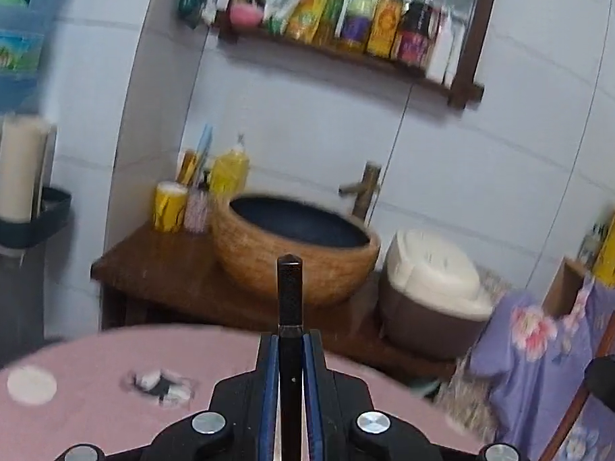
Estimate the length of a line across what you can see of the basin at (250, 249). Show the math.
Actual size ≈ 35.1 cm
Opposite edges: (211, 228), (370, 272)
Apparent size = √((370 - 211)² + (272 - 228)²) = 165 px
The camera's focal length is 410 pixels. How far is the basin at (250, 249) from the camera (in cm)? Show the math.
Distance from the camera = focal length × actual size / apparent size = 410 × 35.1 / 165 = 87.2 cm
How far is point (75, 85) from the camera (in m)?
0.738
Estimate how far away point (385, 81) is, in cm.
106.8
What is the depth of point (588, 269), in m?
1.073
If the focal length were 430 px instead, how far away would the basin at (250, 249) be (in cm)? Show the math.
Distance from the camera = focal length × actual size / apparent size = 430 × 35.1 / 165 = 91.5 cm
